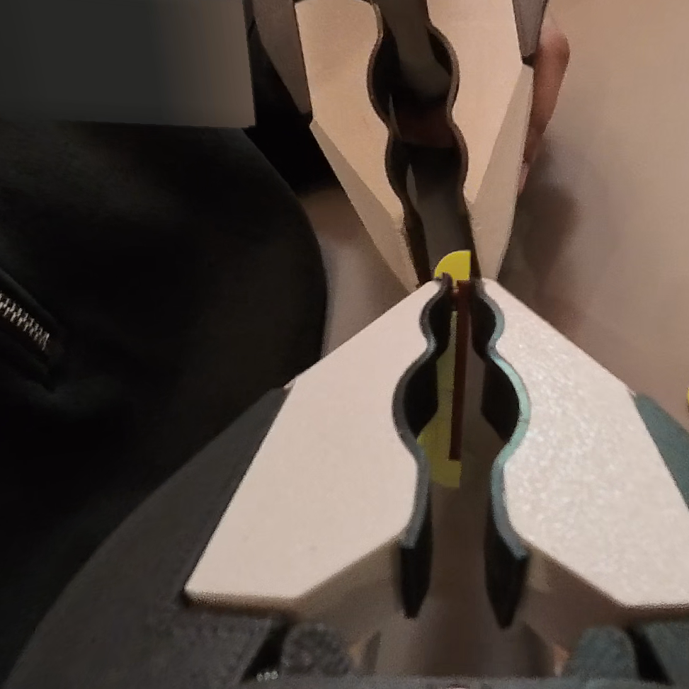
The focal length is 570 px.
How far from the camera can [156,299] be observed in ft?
0.781

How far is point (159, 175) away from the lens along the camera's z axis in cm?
24.6

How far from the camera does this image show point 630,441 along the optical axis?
7.8 cm

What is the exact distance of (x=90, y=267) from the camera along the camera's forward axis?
22.3cm

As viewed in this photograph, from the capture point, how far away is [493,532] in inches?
2.85

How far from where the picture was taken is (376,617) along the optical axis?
73 mm

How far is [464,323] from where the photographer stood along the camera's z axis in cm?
13.7

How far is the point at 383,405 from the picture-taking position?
9.2 centimetres

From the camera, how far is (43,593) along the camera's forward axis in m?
0.187
